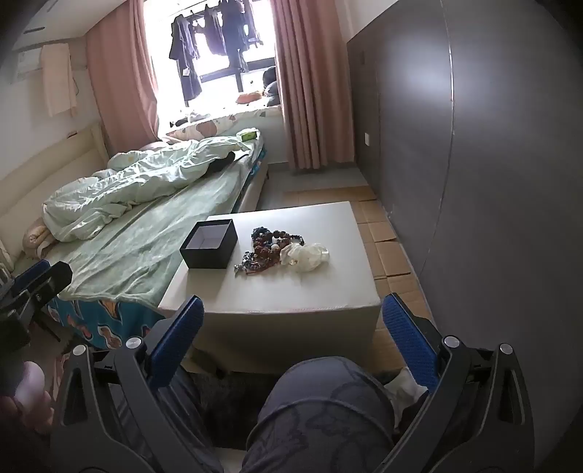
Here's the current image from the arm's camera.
Need depth of the surface at <345, 53> from the camera. (in cm) Answer in JSON. -> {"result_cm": 138.5}
Guess how far the surface at <378, 373> is from the lens. (in cm) Answer in JSON. -> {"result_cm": 58.9}
In three-dimensional space, how far apart are the surface at <183, 277> and the surface at <304, 200>? (in cm) Answer in JSON. -> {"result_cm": 124.0}
How far is the surface at <304, 200> beyond the surface at <172, 242> as seen from the camera? (in cm) Answer in JSON. -> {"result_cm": 102.1}
From the camera's point of view, is the surface at <250, 362> more than 67 centimetres away? Answer in JSON. -> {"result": false}
